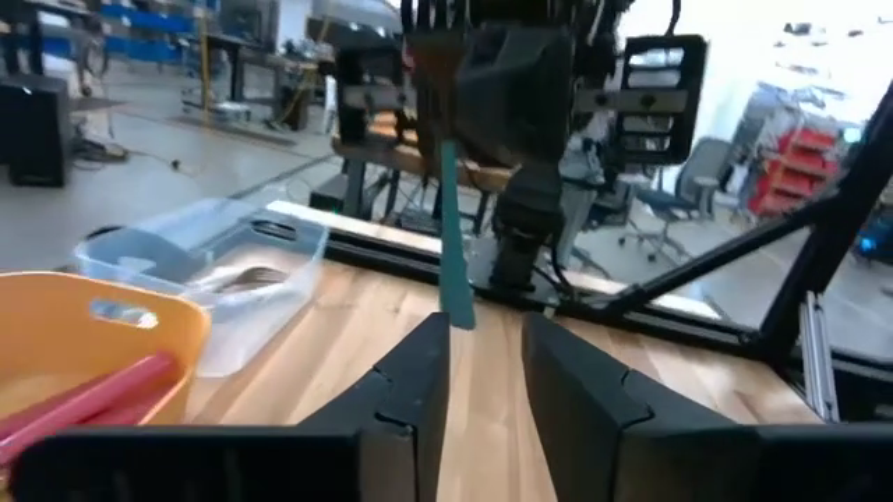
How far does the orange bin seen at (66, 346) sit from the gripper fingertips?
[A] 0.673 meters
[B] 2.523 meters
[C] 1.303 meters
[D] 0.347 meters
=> [D] 0.347 meters
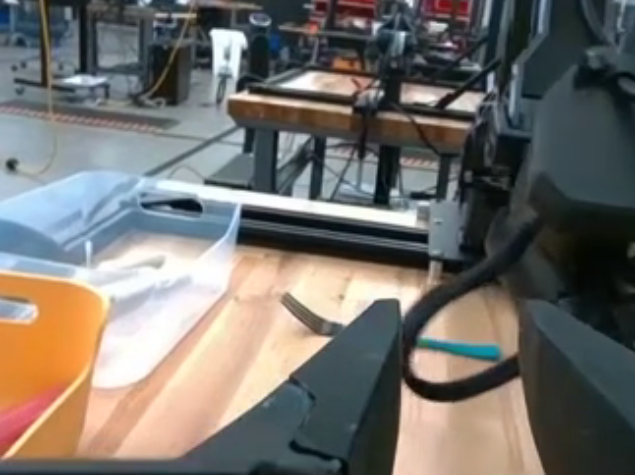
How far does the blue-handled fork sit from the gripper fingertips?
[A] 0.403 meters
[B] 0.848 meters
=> [A] 0.403 meters
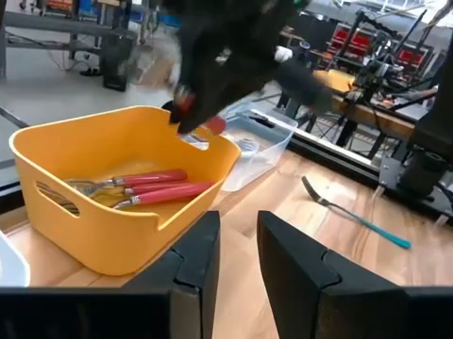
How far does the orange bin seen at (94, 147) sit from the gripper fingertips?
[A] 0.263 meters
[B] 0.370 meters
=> [A] 0.263 meters
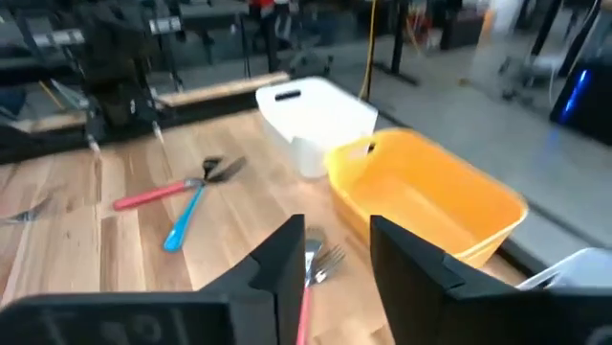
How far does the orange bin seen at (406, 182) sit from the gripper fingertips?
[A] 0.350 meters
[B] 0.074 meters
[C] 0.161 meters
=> [A] 0.350 meters
